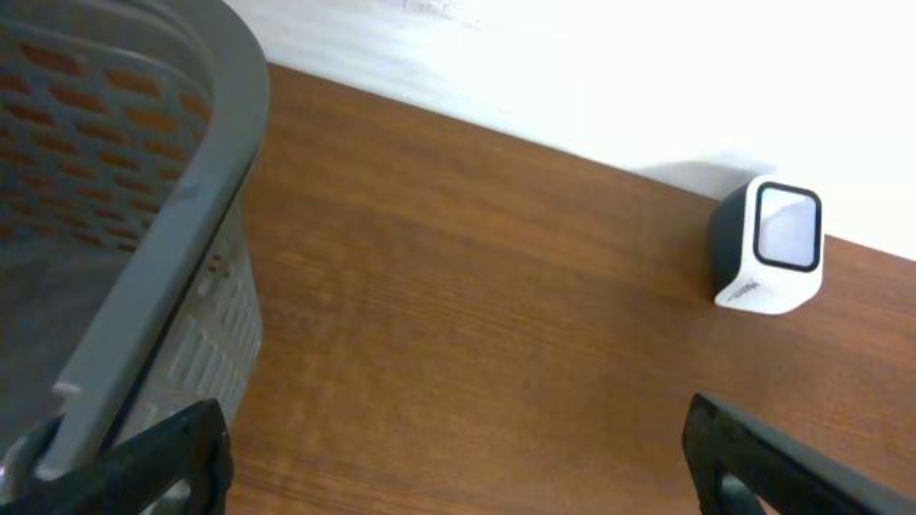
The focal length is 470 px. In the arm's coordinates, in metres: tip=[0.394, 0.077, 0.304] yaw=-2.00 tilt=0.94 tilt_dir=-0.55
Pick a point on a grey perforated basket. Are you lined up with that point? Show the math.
Grey perforated basket: at (135, 73)
Going straight down, the gripper lands at: (389, 479)
Offset right in the picture: about -0.142 m
Offset up in the picture: about 0.163 m
Picture right, in the arm's axes = (cos(yaw), sin(yaw)) = (cos(-2.00), sin(-2.00)) = (-0.416, -0.909)
Picture up, in the arm's axes = (-sin(yaw), cos(yaw)) = (0.909, -0.416)
Move = offset right * picture right + offset up * picture up = -0.142 * (-0.416, -0.909) + 0.163 * (0.909, -0.416) = (0.207, 0.061) m
New position = tip + move = (0.394, 0.077) + (0.207, 0.061) = (0.601, 0.138) m
Length of the move = sqrt(0.207^2 + 0.061^2) = 0.216 m
Lined up (within 0.02 m)? 0.216 >= 0.02, so no
